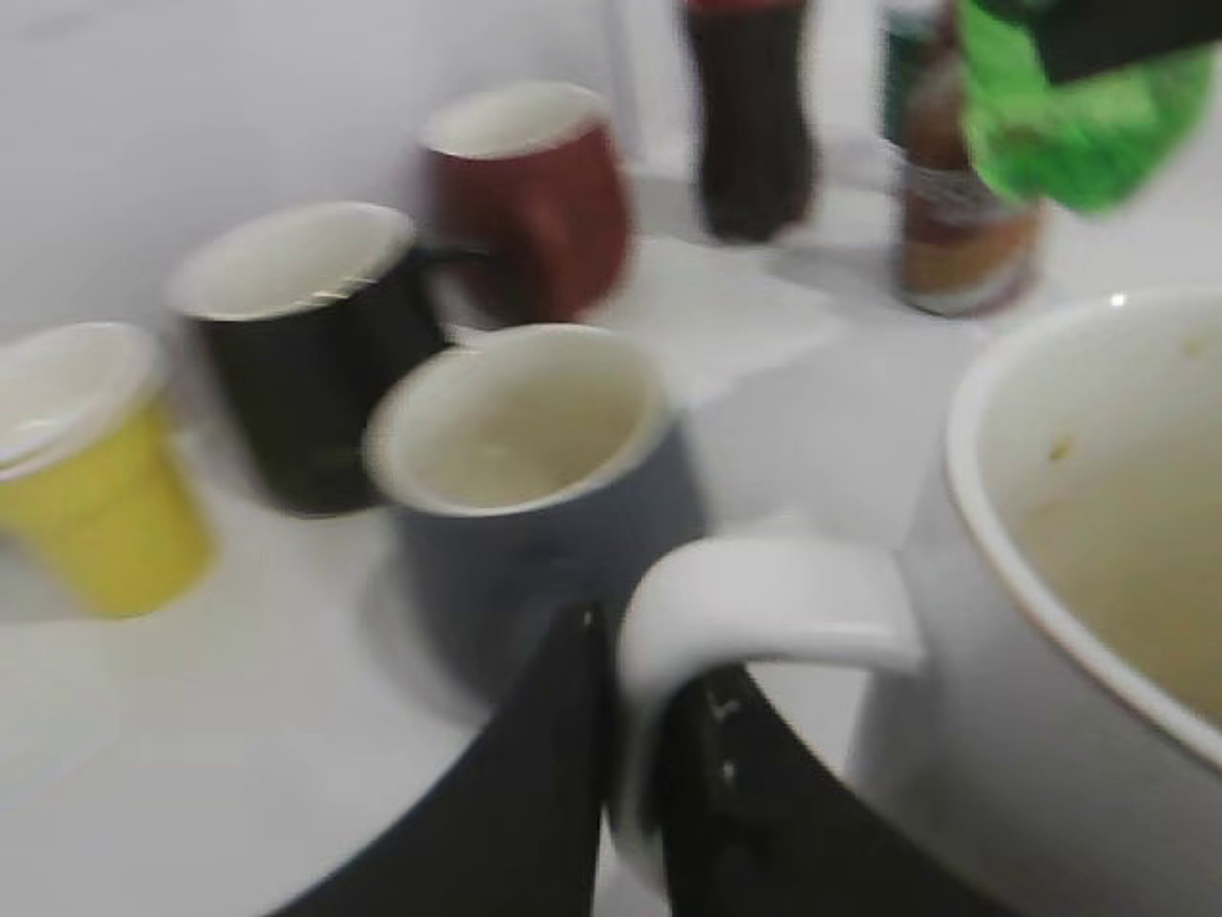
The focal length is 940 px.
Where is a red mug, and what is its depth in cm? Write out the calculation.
Pixel: (524, 163)
Edge pixels: (441, 225), (623, 183)
Size in pixels = √((623 − 441)² + (225 − 183)²) = 187 px
Physical size ≈ 8.3 cm
Depth = focal length × physical size ÷ size in pixels = 940 × 8.3 ÷ 187 = 41.7 cm
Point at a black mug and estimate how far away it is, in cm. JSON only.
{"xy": [308, 304], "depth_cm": 30.7}
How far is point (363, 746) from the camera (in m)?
0.27
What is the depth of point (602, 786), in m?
0.10
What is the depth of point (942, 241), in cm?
36.2
